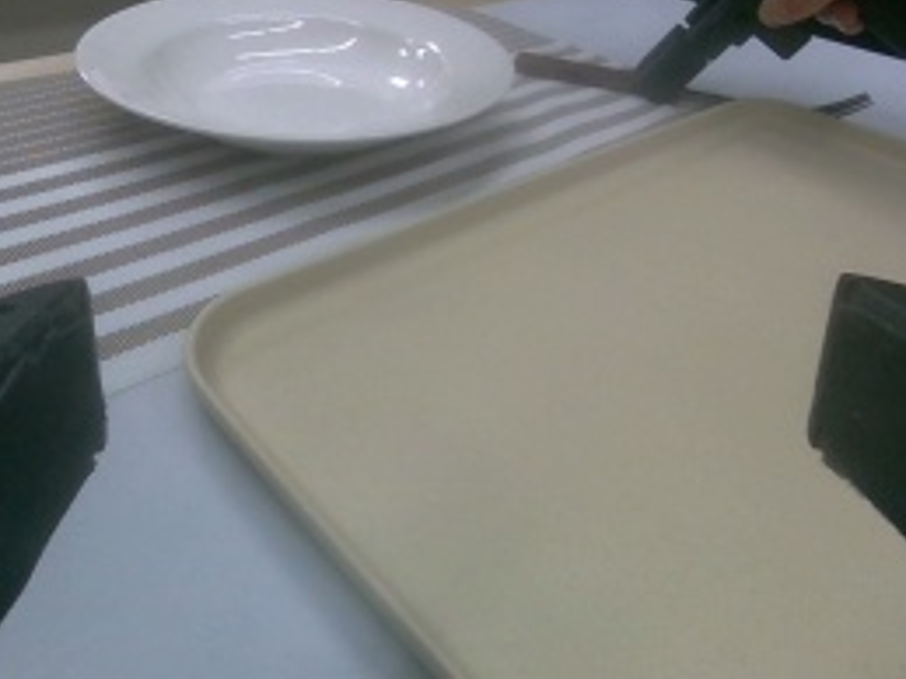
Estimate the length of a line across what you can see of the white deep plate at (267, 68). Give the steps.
True span ≈ 20.2 cm
Opposite edges: (82, 70), (508, 70)
Span in pixels = 508 − 82 = 426 px
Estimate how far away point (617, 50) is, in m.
0.523
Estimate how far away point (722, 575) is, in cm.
18.3
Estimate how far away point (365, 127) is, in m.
0.372
